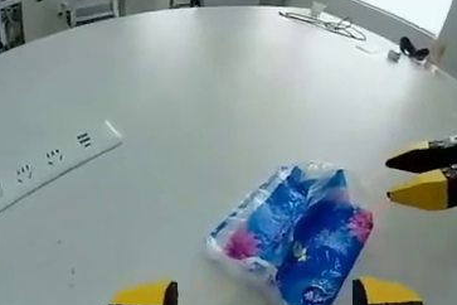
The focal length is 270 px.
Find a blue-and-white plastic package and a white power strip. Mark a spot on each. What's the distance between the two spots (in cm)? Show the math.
Blue-and-white plastic package: at (292, 222), depth: about 19.2 cm
White power strip: at (40, 169), depth: about 20.5 cm
Offset across the image: about 25.9 cm
Depth offset = 20.5 - 19.2 = 1.3 cm
Straight-line distance = sqrt(offset across the image^2 + depth offset^2) = sqrt(25.9^2 + 1.3^2) = 25.9 cm
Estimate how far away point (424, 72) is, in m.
0.944
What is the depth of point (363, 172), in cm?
31.5
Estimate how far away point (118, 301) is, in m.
0.080
